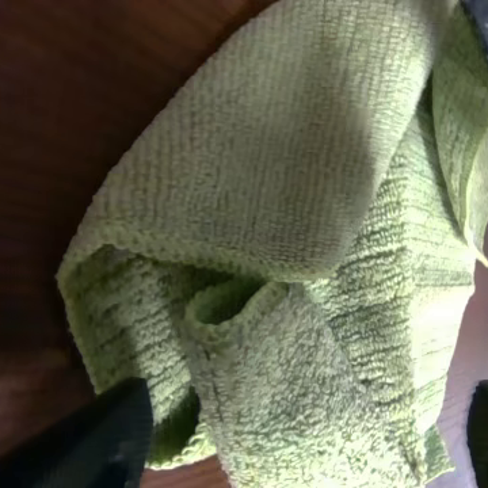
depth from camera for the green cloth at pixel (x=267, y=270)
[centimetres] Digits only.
10.1

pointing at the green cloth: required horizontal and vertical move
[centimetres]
0.8 left, then 2.2 up

